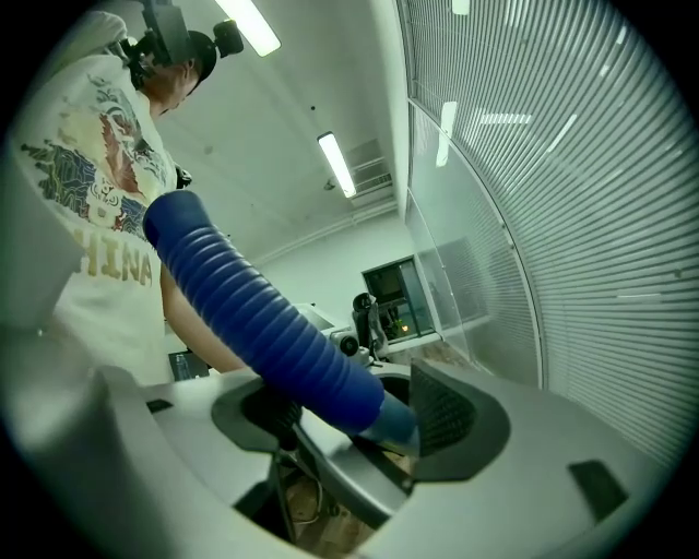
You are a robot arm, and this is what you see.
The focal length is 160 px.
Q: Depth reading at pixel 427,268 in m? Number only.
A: 2.86
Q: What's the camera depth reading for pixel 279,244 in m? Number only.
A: 4.22
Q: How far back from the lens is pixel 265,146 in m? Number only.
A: 1.98
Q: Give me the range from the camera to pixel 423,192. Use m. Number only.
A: 1.71
